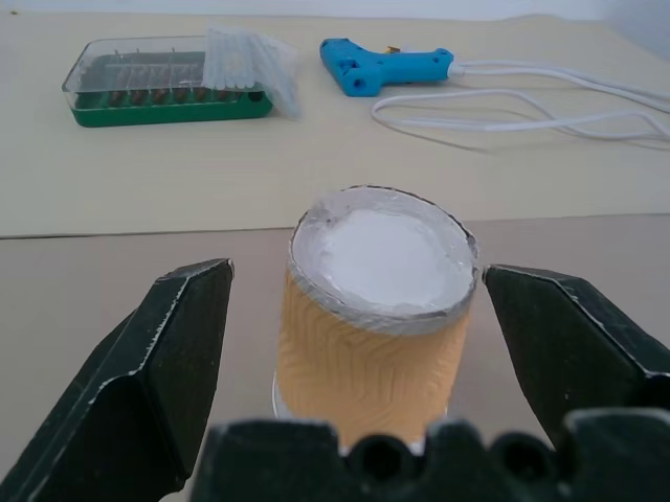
Q: Tell me how far into the scene the surface at (x=311, y=319) sits, measured from the camera. Use centimeters. Number only.
A: 9.4
Q: Which is farther out, the surface at (x=134, y=88) or the surface at (x=429, y=219)?
A: surface at (x=134, y=88)
Q: Give me the depth of the surface at (x=207, y=371). Use centimeters. Number only.
A: 7.8
Q: Depth of the surface at (x=596, y=150) minus depth of the surface at (x=394, y=364)? Use centimeters. Number only.
A: 24.0
